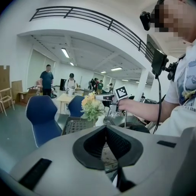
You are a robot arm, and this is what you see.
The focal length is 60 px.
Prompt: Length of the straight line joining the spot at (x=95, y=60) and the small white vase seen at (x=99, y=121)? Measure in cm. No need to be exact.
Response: 421 cm.

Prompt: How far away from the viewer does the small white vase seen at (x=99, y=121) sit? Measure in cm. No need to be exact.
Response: 53 cm.

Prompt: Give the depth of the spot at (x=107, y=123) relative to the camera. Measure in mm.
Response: 764 mm.

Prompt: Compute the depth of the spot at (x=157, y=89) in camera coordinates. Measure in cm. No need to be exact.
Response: 205 cm.

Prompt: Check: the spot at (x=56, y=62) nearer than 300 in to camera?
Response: Yes.

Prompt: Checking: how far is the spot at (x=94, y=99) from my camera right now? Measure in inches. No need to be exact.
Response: 13 in.

